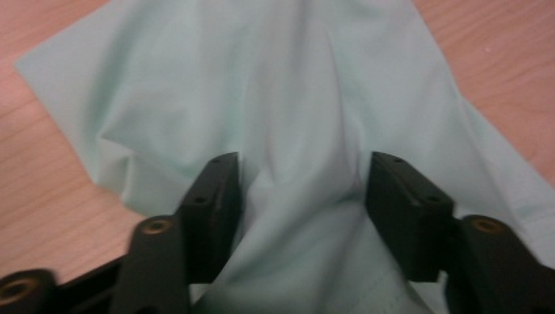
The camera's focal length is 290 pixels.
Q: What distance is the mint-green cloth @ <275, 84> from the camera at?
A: In camera coordinates, the mint-green cloth @ <275, 84> has a depth of 0.11 m.
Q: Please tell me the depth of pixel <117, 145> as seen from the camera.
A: The depth of pixel <117, 145> is 0.10 m.
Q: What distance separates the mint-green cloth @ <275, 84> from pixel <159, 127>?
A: The straight-line distance between the mint-green cloth @ <275, 84> and pixel <159, 127> is 0.04 m.
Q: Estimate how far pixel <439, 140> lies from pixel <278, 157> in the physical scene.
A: Going straight from pixel <278, 157> to pixel <439, 140> covers 0.06 m.
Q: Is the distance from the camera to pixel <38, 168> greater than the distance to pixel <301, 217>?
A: yes
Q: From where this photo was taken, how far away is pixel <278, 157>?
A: The z-distance from the camera to pixel <278, 157> is 0.10 m.
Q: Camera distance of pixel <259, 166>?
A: In this image, the depth of pixel <259, 166> is roughly 0.10 m.
